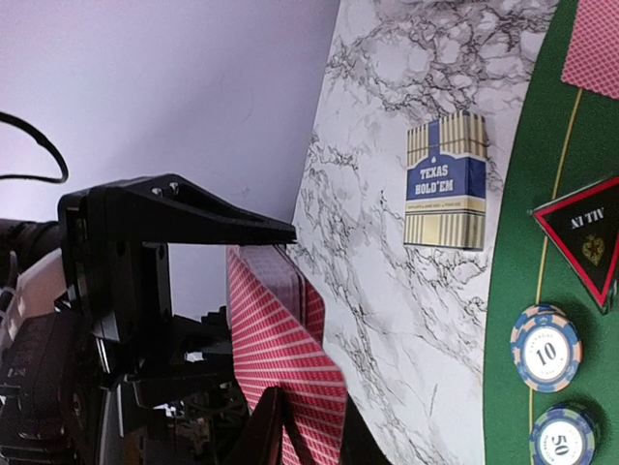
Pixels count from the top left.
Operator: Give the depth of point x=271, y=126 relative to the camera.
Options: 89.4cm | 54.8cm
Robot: 54.8cm
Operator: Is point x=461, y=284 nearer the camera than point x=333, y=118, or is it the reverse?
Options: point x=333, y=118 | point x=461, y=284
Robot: point x=461, y=284
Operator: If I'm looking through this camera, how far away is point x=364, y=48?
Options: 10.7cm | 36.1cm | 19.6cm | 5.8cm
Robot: 36.1cm
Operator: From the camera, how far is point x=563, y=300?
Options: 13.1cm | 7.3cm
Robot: 13.1cm
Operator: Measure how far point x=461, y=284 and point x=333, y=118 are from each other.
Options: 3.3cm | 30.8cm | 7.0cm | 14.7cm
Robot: 30.8cm
